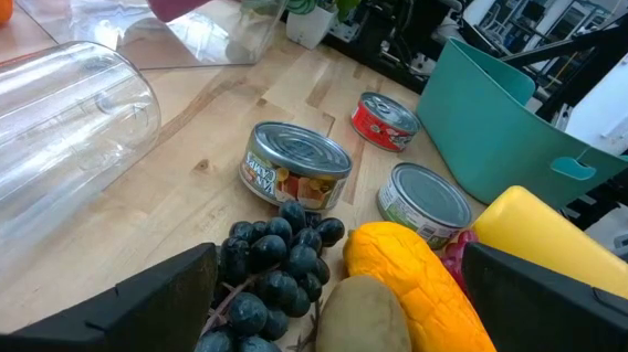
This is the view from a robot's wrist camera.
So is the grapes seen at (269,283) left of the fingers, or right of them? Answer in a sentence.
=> With the gripper as reference, the grapes seen at (269,283) sits to the left.
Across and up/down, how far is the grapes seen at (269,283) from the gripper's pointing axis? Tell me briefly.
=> Go 1.2 inches left and 1.9 inches down.
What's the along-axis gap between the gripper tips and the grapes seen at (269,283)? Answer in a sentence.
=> The forward offset of the grapes seen at (269,283) from the gripper's fingertips along the gripper's axis is 2.2 inches.
